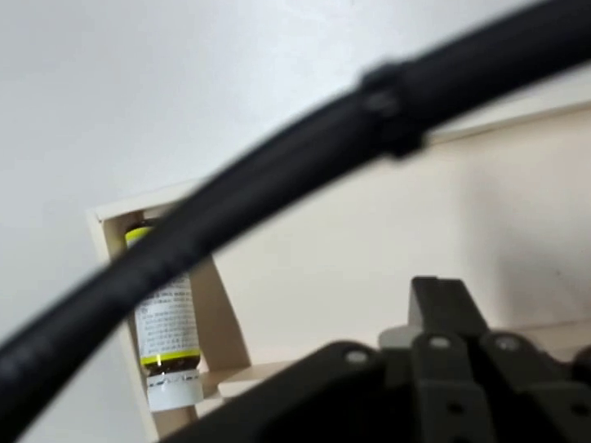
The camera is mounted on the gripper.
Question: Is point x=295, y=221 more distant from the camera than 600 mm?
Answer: no

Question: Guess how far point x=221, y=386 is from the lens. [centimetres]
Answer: About 26.0 cm.

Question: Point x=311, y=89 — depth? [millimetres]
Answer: The camera is 248 mm from point x=311, y=89.

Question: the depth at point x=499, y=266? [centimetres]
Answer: 23.0 cm from the camera.

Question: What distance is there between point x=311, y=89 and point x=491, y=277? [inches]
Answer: It's about 4.1 in.

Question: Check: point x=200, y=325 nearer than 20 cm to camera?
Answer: no

